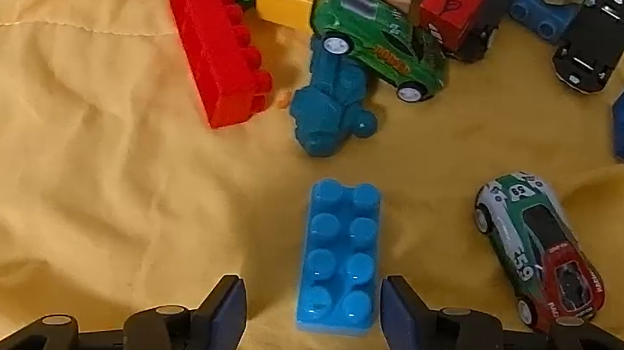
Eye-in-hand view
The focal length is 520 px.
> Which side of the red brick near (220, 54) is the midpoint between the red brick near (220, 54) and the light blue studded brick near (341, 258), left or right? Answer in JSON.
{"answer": "right"}
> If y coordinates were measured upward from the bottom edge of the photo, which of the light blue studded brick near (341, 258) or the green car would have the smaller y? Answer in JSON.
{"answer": "the light blue studded brick"}
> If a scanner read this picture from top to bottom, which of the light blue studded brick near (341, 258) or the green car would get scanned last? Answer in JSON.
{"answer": "the light blue studded brick"}
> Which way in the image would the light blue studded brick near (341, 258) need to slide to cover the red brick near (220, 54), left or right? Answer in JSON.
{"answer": "left"}
